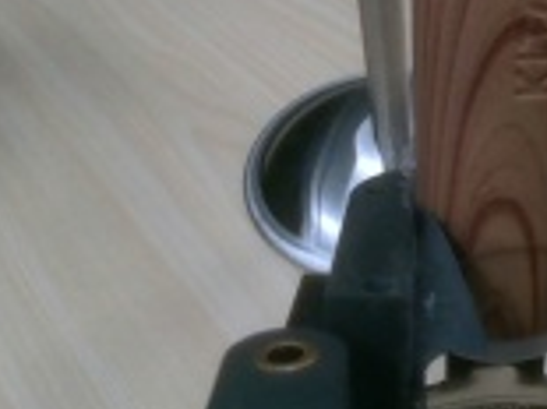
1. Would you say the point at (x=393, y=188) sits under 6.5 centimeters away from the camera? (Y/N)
N
